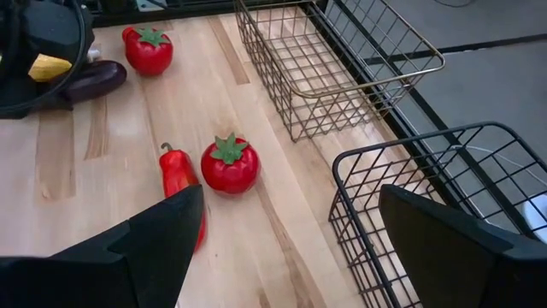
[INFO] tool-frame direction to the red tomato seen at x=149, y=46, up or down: Up
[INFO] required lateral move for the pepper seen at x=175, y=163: Left
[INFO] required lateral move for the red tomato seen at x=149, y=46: Left
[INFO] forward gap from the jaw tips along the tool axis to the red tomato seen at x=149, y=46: 335 millimetres
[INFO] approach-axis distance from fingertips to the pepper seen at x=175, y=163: 206 millimetres
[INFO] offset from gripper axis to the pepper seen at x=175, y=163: Left: 124 millimetres, down: 73 millimetres
